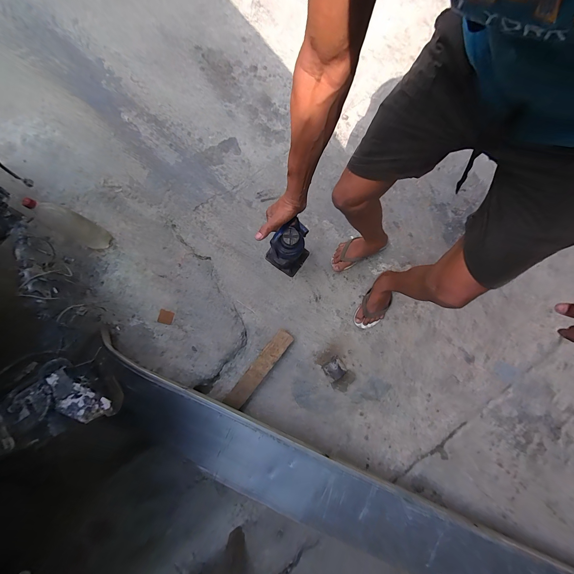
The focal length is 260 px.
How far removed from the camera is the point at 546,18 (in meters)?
0.188

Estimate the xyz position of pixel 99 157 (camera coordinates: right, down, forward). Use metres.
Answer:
(-0.848, -0.584, 1.157)

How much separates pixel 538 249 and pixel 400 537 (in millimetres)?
889

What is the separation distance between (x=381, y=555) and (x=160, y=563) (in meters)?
0.717

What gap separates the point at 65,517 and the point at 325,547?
812 millimetres

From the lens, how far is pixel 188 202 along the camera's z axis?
1109mm

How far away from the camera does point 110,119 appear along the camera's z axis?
1.194 m

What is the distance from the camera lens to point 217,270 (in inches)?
41.00

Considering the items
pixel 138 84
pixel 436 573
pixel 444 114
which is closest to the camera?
pixel 444 114

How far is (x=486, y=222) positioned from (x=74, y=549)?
4.500 ft

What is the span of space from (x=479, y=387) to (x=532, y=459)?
26.7 centimetres

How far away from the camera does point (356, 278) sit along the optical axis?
102.5 cm

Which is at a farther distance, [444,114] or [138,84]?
[138,84]

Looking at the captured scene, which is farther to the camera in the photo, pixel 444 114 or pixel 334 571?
pixel 334 571

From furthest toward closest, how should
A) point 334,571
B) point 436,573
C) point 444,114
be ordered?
point 334,571
point 436,573
point 444,114

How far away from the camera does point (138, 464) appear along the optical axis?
2.977 ft

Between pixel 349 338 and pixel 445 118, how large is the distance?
0.729m

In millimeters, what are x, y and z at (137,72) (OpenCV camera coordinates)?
(-739, -1063, 1267)

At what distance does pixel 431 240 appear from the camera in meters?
1.039

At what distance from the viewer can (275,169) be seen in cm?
112.3

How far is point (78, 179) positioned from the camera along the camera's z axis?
113.2 cm

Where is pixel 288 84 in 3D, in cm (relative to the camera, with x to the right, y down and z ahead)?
(0.5, -95.4, 121.0)
